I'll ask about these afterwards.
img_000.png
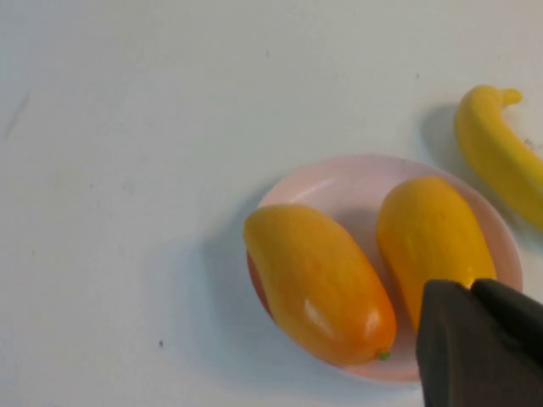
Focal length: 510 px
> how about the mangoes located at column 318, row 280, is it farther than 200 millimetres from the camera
yes
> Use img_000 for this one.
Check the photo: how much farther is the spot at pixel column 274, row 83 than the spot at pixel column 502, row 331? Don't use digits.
four hundred six millimetres
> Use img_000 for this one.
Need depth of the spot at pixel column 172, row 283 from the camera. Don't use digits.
three hundred fifty-six millimetres
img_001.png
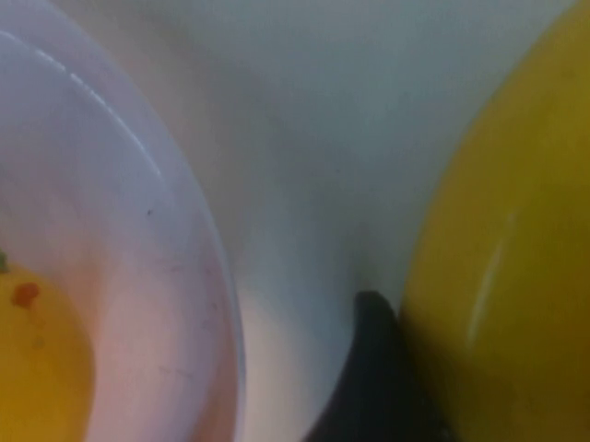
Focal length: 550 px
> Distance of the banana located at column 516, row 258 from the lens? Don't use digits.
ninety-eight millimetres
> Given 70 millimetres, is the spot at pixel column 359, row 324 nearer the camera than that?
no
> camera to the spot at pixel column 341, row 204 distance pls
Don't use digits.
one hundred thirty-four millimetres
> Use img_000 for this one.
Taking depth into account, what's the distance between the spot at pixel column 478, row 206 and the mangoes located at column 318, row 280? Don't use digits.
one hundred sixty-two millimetres
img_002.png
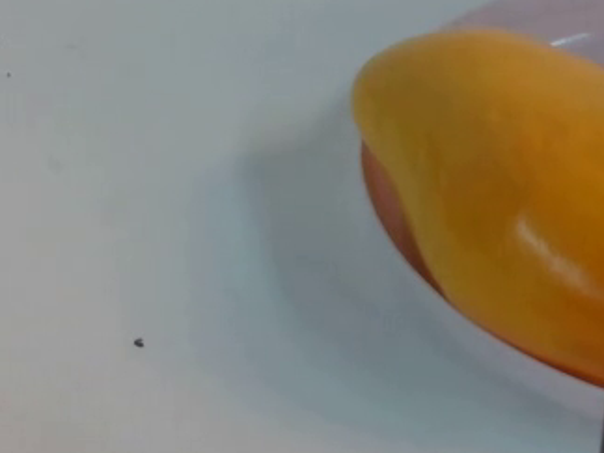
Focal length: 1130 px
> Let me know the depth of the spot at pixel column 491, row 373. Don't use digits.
two hundred seventy-five millimetres
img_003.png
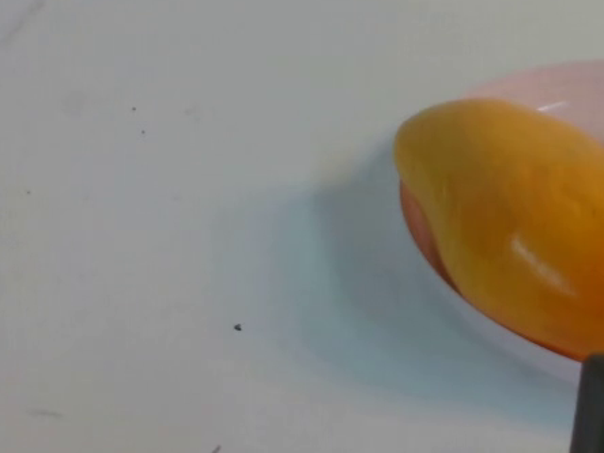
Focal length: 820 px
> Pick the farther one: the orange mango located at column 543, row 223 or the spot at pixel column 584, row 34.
the spot at pixel column 584, row 34
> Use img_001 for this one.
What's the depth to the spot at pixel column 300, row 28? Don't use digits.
one hundred thirty millimetres
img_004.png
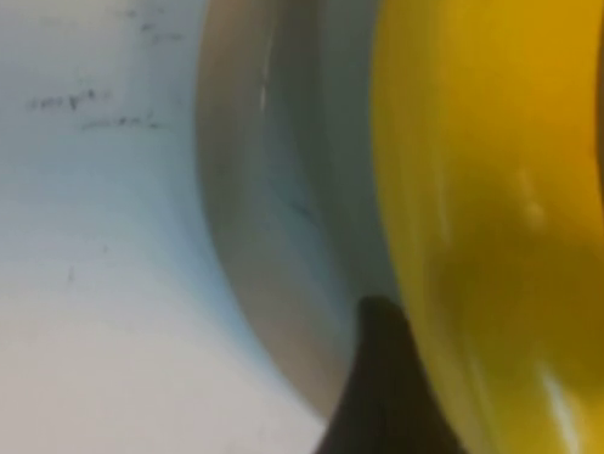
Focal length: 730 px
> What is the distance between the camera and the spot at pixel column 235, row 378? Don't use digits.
one hundred eighty-seven millimetres
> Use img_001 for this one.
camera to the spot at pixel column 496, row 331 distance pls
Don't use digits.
ninety-nine millimetres
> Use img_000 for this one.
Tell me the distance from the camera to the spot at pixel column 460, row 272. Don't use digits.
two hundred ninety-two millimetres
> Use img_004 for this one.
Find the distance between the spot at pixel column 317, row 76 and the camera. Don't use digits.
one hundred sixty-four millimetres
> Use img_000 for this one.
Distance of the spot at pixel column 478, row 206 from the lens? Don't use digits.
three hundred seventy-nine millimetres
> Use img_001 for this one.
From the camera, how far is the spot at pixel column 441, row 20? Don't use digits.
one hundred twenty-seven millimetres
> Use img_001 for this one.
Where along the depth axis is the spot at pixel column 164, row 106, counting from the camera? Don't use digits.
one hundred thirty-two millimetres
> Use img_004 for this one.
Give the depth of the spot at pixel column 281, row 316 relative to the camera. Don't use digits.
one hundred seventy-eight millimetres
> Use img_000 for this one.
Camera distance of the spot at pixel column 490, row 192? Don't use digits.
four hundred ten millimetres
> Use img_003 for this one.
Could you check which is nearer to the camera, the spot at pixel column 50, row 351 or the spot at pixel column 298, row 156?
the spot at pixel column 50, row 351
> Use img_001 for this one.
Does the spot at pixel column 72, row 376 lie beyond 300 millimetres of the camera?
no
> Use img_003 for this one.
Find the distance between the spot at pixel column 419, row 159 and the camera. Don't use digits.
two hundred seventy-eight millimetres
